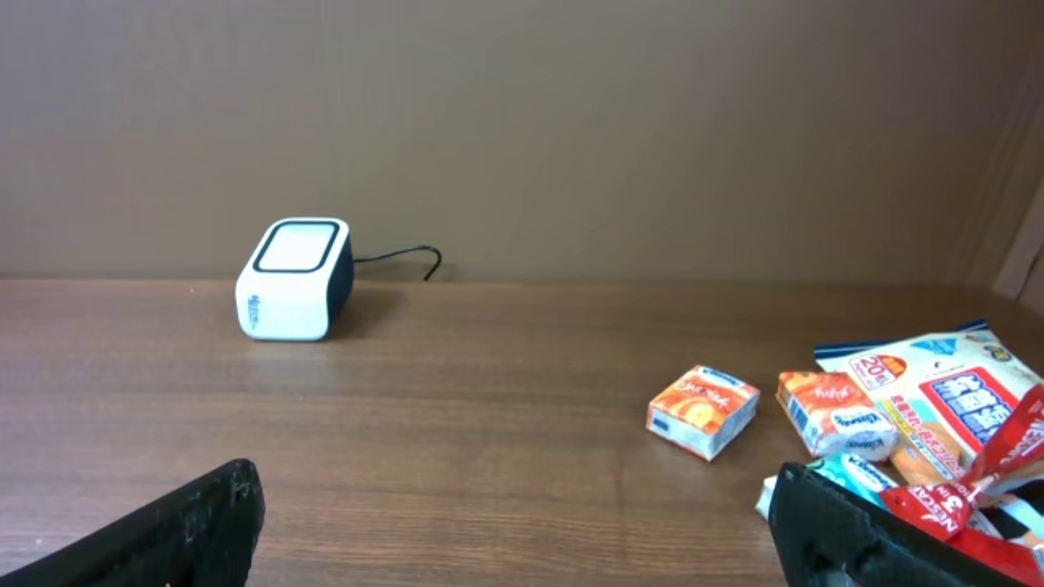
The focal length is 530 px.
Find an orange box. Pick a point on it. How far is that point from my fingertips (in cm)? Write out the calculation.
Where the fingertips would meet: pixel (515, 486), depth ≈ 9.5 cm
Orange box: pixel (702, 410), depth ≈ 36.7 cm
Ahead = object depth − fingertip depth = 36.7 − 9.5 = 27.2 cm
Right of the fingertips ≈ 12.9 cm
Down from the fingertips ≈ 4.7 cm
Distance = √(ahead² + right² + down²) = √(27.2² + 12.9² + 4.7²) = 30.5 cm
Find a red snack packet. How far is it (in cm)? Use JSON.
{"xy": [933, 506], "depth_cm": 28.4}
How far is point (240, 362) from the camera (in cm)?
47.8
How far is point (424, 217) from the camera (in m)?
0.619
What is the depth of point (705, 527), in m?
0.314
